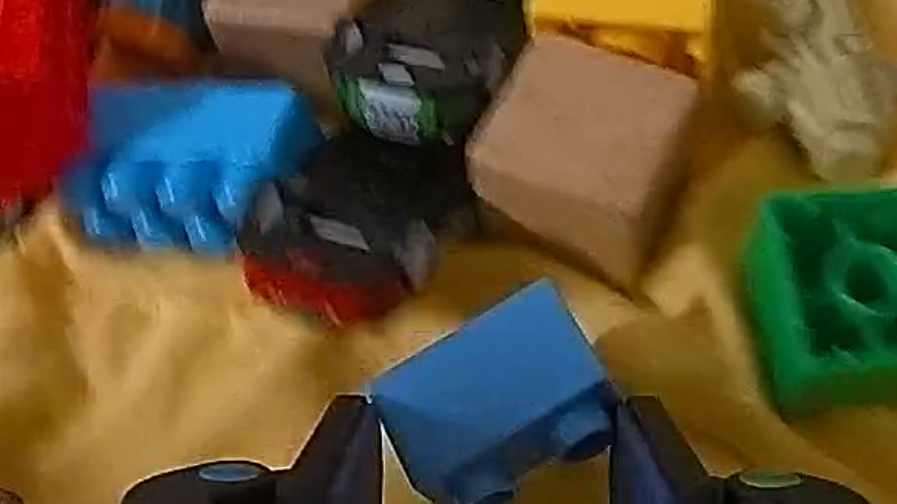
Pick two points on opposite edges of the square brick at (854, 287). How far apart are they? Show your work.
True size ~ 3.5 cm
Edge pixels: (830, 187), (883, 403)
Size in pixels = sqrt((883 - 830)**2 + (403 - 187)**2) = 222 px
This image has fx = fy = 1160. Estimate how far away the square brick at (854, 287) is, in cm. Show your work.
Distance = focal length * true size / size in pixels = 1160 * 3.5 / 222 = 18.3 cm
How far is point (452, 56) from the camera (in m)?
0.20
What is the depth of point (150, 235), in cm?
20.6
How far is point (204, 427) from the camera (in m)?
0.19
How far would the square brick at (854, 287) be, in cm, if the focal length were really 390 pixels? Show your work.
Distance = focal length * true size / size in pixels = 390 * 3.5 / 222 = 6.1 cm
